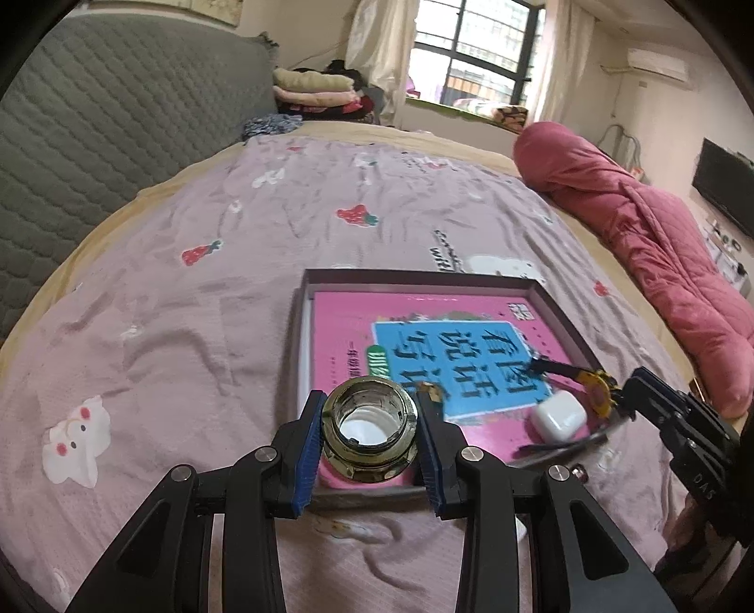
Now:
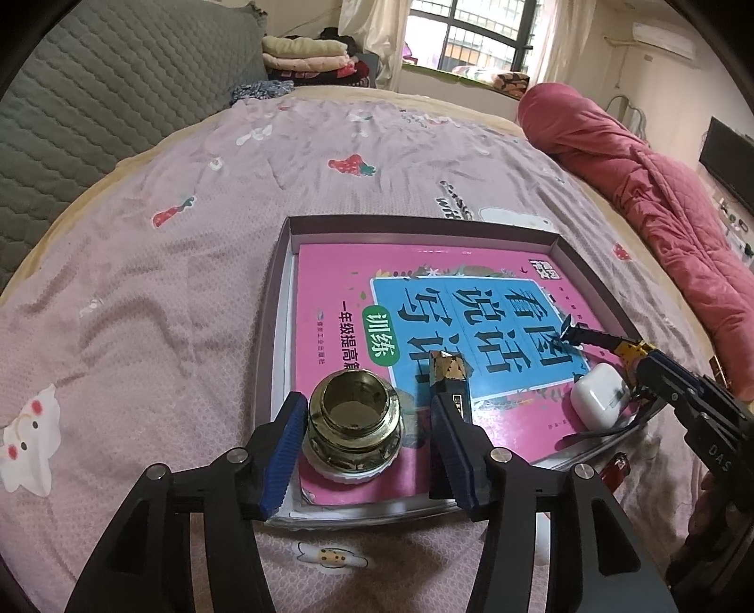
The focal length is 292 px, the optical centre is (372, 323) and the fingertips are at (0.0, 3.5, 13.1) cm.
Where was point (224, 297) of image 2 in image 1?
[254, 334]
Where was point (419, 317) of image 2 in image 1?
[409, 355]
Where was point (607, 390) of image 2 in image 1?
[563, 412]
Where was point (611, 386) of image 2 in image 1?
[568, 409]
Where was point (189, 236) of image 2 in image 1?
[219, 277]
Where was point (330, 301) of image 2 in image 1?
[340, 340]
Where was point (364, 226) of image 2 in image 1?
[367, 278]
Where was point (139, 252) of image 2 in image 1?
[174, 287]
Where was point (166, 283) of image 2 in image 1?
[203, 318]
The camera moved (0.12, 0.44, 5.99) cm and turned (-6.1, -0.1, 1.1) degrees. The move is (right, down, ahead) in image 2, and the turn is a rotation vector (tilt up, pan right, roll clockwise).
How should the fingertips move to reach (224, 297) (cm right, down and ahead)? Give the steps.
Match in image 1: (254, 334)
Lens distortion: too large to triangulate
Depth by eye ≈ 19.9 cm
Right of the camera ≈ -11.2 cm
Down from the camera ≈ -1.9 cm
Offset = (right, down, depth) - fingertips = (-11.2, -1.9, 19.9) - (0.0, 3.5, 13.1) = (-11.2, -5.4, 6.8) cm
Between the fingers? no
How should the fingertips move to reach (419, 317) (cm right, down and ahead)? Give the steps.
Match in image 1: (409, 355)
Lens distortion: small
Corrected for the turn = (409, 355) rotated by (6.1, 0.1, -1.1) degrees = (410, 323)
Shift in x = 410 - 419 = -9 px, too small to triangulate
Depth by eye ≈ 20.7 cm
Right of the camera = (x - centre x) * depth / focal length = (419 - 372) * 20.7 / 292 = 3.3 cm
Down from the camera = (y - centre y) * depth / focal length = (317 - 323) * 20.7 / 292 = -0.4 cm
Offset = (right, down, depth) - fingertips = (3.3, -0.4, 20.7) - (0.0, 3.5, 13.1) = (3.3, -3.9, 7.6) cm
Between the fingers? no
